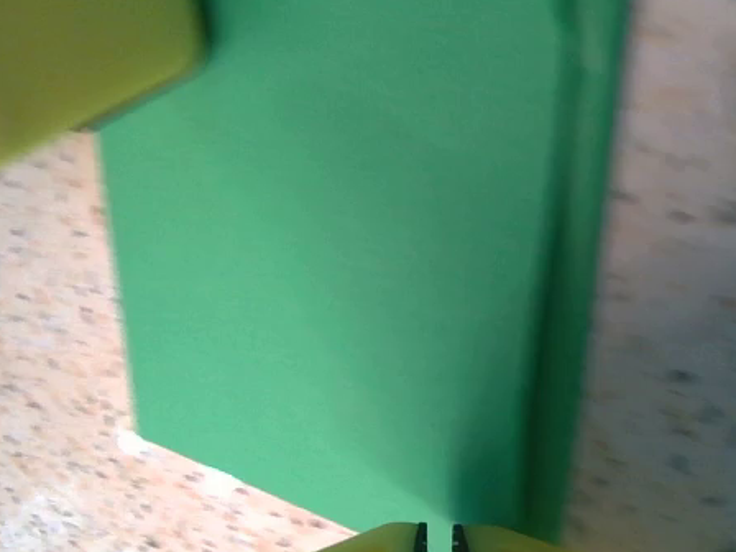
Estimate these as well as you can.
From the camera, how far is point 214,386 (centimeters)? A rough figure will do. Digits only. 12
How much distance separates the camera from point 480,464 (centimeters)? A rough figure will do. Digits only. 9
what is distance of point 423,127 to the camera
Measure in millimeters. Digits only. 84
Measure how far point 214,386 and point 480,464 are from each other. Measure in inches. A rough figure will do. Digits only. 2
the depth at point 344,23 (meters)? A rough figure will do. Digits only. 0.09
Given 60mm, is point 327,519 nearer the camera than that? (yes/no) no
